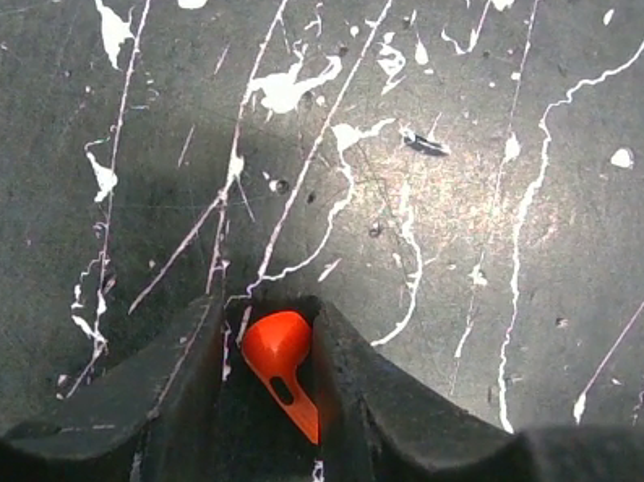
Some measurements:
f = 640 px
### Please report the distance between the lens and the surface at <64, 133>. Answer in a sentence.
I'd estimate 5.7 in.

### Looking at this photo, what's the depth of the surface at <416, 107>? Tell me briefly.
Roughly 5.9 in from the viewpoint.

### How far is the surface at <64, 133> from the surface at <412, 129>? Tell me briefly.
Roughly 3.2 in in a straight line.

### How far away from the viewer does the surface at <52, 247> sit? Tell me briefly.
5.7 in from the camera.

